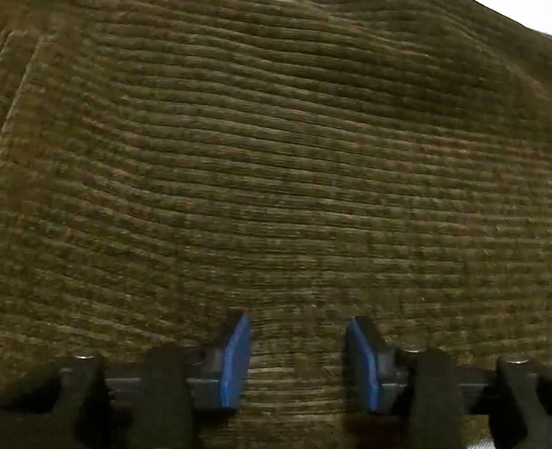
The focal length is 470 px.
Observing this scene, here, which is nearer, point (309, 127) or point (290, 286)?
point (290, 286)

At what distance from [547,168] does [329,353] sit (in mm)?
158

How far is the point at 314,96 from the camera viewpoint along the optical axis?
0.20 meters

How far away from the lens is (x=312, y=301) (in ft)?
0.53

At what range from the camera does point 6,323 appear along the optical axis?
0.14 meters

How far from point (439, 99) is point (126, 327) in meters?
0.17

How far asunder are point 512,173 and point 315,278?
0.12 m

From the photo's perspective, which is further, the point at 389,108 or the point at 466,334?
the point at 389,108

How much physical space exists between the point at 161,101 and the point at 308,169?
0.224 ft

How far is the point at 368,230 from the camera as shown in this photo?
0.572 ft

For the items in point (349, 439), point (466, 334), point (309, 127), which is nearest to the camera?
point (349, 439)

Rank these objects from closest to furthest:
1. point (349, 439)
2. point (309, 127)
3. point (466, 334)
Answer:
point (349, 439), point (466, 334), point (309, 127)

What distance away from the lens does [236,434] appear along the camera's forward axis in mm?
138

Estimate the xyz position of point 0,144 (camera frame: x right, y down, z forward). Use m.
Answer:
(-0.105, -0.030, 0.154)

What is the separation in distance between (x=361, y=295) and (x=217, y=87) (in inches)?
4.17

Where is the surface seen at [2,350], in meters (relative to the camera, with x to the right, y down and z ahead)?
(-0.089, 0.041, 0.130)

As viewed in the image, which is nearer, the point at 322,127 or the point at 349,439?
the point at 349,439

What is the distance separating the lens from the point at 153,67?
193 mm

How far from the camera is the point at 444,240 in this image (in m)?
0.18

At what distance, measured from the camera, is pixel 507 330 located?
0.548ft

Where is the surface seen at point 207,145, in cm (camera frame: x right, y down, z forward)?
(-2.7, -3.1, 17.8)

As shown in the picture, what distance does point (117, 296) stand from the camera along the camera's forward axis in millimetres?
150

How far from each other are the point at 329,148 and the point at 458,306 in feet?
0.27
